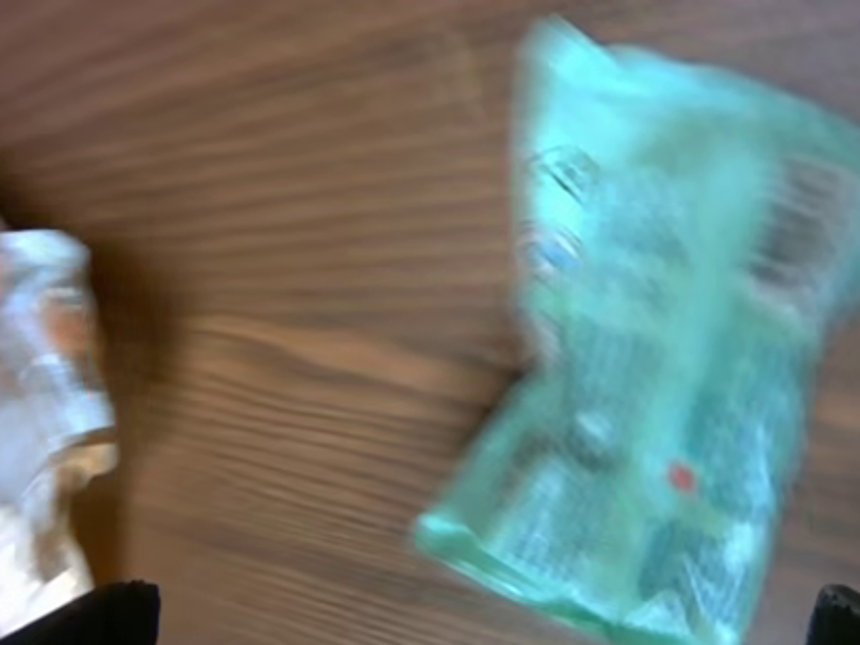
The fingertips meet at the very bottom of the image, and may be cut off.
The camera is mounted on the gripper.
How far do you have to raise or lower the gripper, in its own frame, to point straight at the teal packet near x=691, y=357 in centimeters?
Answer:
1.0 cm up.
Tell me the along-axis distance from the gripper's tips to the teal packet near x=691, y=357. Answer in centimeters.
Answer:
About 7.1 cm.
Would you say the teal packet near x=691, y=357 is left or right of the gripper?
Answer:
Right.
